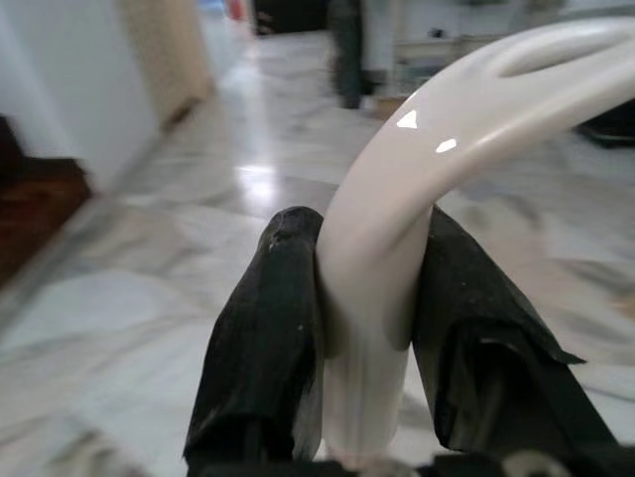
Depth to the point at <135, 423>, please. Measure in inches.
Roughly 34.6 inches
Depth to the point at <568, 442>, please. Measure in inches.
Roughly 2.8 inches
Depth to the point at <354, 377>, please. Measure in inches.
Roughly 3.2 inches
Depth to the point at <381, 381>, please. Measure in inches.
Roughly 3.5 inches
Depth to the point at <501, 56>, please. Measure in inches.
Roughly 2.8 inches
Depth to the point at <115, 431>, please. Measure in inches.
Roughly 34.3 inches
